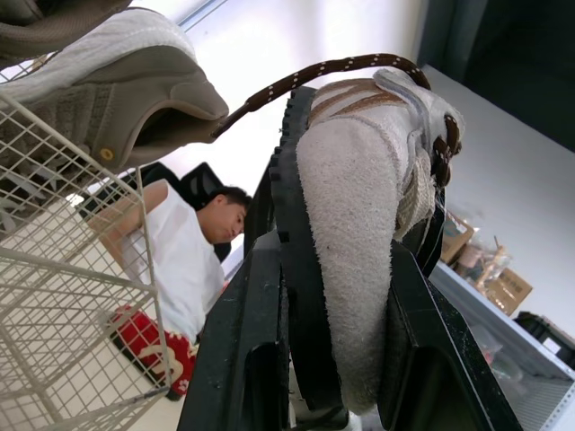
The z-distance from the camera to pixel (134, 59) is 24.4 cm.
The actual distance between pixel (198, 235) and pixel (378, 301) is close to 115.9 cm.
Pixel (98, 124) lies at a distance from pixel (271, 245) of about 20.1 cm.
Of pixel (98, 124) and pixel (378, 301), the one sitting further away is pixel (98, 124).
The depth gap between pixel (428, 87) and the farther pixel (198, 235) is 103.5 cm.
